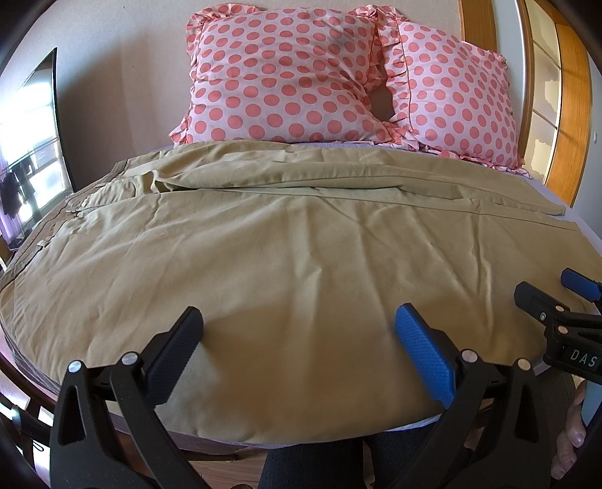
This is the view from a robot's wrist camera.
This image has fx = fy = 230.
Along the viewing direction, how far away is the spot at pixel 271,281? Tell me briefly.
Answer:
From the viewpoint of this photo, the spot at pixel 271,281 is 13.1 cm away.
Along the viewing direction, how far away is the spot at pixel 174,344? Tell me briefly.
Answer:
From the viewpoint of this photo, the spot at pixel 174,344 is 7.5 cm away.
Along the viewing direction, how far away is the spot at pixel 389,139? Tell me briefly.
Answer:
From the viewpoint of this photo, the spot at pixel 389,139 is 41.5 cm away.
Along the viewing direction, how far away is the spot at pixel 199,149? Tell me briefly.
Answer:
From the viewpoint of this photo, the spot at pixel 199,149 is 32.0 cm away.
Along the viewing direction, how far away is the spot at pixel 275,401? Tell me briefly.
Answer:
From the viewpoint of this photo, the spot at pixel 275,401 is 7.8 cm away.
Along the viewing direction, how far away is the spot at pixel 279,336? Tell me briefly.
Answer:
From the viewpoint of this photo, the spot at pixel 279,336 is 10.3 cm away.
